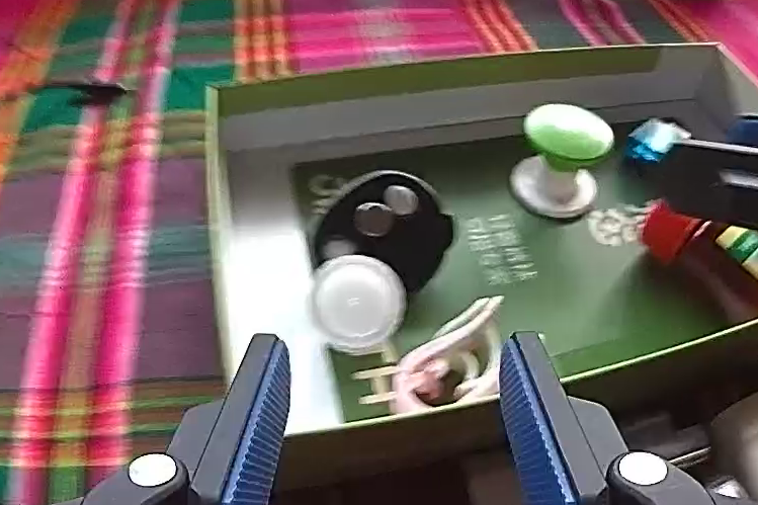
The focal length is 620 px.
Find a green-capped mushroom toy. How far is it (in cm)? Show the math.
Pixel: (569, 138)
Edge pixels: (542, 214), (576, 106)
Apparent size = √((576 − 542)² + (214 − 106)²) = 113 px
Real size ≈ 4.4 cm
Depth = focal length × real size / apparent size = 620 × 4.4 / 113 = 24.1 cm
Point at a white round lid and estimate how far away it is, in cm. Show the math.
Pixel: (354, 298)
Edge pixels: (357, 255), (357, 353)
Apparent size = 353 − 255 = 98 px
Real size ≈ 2.8 cm
Depth = focal length × real size / apparent size = 620 × 2.8 / 98 = 17.7 cm
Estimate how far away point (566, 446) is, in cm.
8.2
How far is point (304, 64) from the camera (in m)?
0.307
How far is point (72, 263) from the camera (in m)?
0.210
